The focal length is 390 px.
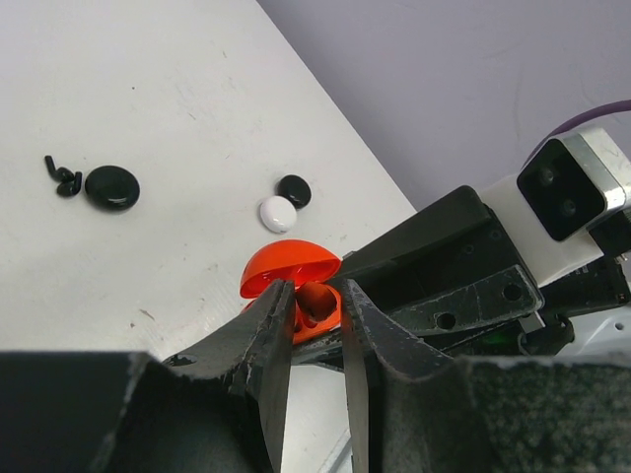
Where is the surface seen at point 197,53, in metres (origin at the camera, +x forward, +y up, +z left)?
(0.550, 0.268, 0.170)

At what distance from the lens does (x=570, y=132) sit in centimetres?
17.3

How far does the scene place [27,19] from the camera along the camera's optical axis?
0.420 m

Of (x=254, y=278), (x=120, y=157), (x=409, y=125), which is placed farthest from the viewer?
(x=409, y=125)

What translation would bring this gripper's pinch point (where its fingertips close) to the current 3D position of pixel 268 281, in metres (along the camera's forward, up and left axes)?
(0.007, 0.002, 0.019)

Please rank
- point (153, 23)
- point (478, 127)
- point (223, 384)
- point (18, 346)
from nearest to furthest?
point (223, 384) < point (18, 346) < point (153, 23) < point (478, 127)

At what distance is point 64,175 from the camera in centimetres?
36.4

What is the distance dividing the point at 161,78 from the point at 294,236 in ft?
0.870

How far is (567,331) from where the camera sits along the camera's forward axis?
0.290 meters

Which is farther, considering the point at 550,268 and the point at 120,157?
the point at 120,157

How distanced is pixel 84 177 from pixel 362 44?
0.508m

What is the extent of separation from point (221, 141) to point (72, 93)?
170 mm

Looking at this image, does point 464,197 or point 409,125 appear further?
point 409,125

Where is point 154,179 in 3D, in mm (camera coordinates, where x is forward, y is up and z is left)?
(426, 67, 179)

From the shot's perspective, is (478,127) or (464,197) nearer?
(464,197)

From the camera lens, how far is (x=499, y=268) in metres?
0.193

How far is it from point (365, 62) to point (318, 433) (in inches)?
23.34

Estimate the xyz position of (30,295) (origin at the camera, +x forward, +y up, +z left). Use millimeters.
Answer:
(316, -45, 236)

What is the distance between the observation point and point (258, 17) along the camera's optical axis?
0.677 metres

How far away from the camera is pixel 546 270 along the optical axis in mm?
193

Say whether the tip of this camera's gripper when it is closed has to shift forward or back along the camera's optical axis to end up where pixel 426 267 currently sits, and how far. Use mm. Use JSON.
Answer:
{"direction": "forward", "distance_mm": 63}

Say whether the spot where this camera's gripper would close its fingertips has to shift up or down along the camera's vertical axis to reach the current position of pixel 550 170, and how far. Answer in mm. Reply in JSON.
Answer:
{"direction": "up", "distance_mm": 50}

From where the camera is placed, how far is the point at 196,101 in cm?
51.0

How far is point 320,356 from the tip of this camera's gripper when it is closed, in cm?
5.0

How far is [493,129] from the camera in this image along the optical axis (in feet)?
2.032

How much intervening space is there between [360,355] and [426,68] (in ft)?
2.146

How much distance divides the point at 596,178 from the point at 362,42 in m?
0.599
